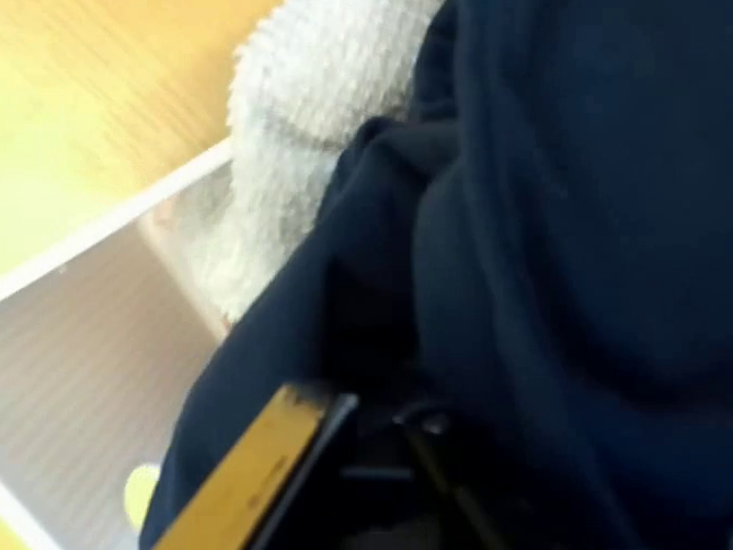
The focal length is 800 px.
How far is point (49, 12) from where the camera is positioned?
394mm

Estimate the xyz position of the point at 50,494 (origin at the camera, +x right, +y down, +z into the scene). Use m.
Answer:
(-0.112, 0.079, 0.303)

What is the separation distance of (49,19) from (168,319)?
0.486 ft

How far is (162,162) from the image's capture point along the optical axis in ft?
1.349

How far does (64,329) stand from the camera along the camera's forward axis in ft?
1.115

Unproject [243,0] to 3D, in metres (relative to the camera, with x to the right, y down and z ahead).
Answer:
(-0.054, -0.124, 0.376)

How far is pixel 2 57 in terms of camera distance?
1.330 feet

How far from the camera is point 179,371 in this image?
1.285 feet

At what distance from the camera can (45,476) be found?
0.998ft

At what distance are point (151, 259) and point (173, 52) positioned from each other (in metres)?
0.099

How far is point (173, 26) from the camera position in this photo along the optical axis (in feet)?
1.266

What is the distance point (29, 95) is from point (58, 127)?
0.062 feet

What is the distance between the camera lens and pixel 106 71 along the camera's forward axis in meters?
0.399

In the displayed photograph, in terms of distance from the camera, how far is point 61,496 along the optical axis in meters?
0.306

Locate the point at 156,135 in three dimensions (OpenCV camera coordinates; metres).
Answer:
(-0.100, -0.067, 0.406)
